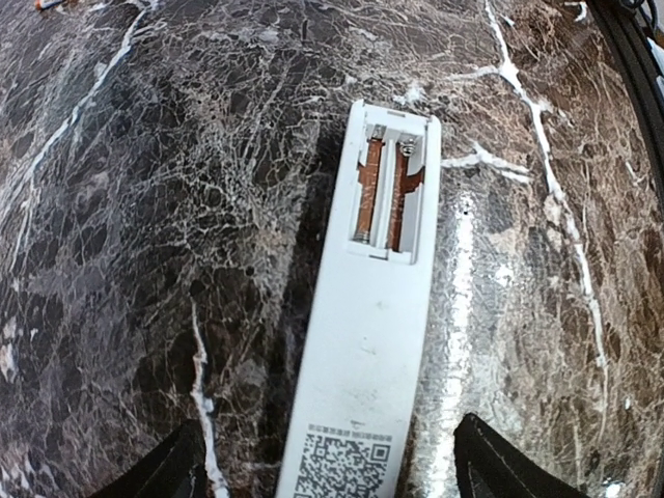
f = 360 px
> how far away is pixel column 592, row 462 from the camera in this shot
~10.9 cm
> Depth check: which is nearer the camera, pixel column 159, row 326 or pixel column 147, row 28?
Pixel column 159, row 326
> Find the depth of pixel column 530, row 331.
~12.5 cm
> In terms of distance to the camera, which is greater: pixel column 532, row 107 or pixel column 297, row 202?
Pixel column 532, row 107
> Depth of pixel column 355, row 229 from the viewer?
~11.6 cm
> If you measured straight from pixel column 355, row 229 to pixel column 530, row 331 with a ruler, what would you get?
~8.4 cm
